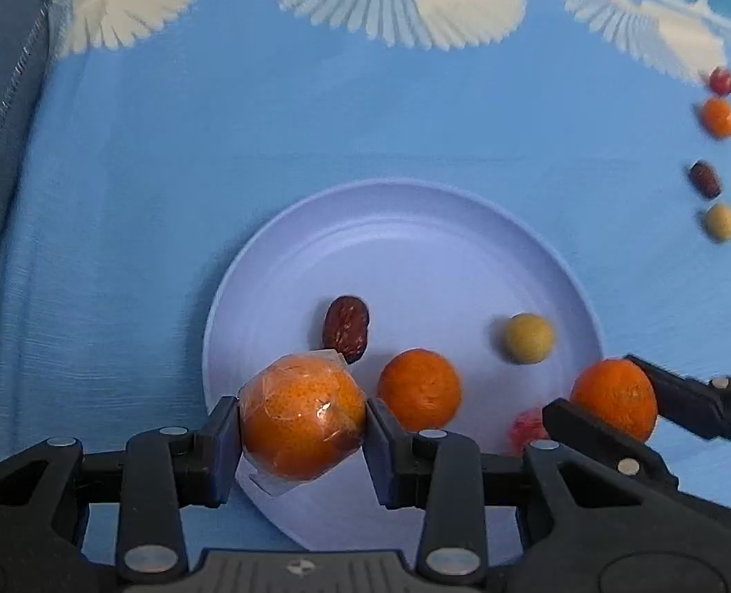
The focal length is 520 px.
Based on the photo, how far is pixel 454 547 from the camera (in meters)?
0.065

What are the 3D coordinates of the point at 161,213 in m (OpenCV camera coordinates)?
(-0.113, -0.046, 0.268)

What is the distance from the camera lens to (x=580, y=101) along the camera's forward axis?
1.214ft

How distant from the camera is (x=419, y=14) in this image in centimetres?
38.3

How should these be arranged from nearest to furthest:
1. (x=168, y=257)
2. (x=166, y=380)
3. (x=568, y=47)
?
(x=166, y=380), (x=168, y=257), (x=568, y=47)

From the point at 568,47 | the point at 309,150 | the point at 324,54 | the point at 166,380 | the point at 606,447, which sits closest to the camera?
the point at 606,447

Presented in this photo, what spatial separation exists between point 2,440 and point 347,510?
0.164 m

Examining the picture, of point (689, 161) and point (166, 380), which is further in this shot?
point (689, 161)

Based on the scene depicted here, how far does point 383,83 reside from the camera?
34.3 cm

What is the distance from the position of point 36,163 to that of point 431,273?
0.241m

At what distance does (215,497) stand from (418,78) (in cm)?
33.2

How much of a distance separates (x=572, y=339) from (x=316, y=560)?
23.0 centimetres

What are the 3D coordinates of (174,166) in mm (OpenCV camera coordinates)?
(-113, -78, 284)

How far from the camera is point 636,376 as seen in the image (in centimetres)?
17.0

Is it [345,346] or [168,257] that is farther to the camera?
[168,257]

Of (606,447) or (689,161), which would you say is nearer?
(606,447)

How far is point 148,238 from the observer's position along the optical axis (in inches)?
10.19

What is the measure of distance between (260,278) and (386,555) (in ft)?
0.632

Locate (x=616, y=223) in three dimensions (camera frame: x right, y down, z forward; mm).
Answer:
(173, -48, 320)

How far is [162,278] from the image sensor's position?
9.84 inches

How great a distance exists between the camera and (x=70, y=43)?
31.7cm

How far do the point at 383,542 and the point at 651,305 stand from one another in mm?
221

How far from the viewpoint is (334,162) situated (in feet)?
0.997
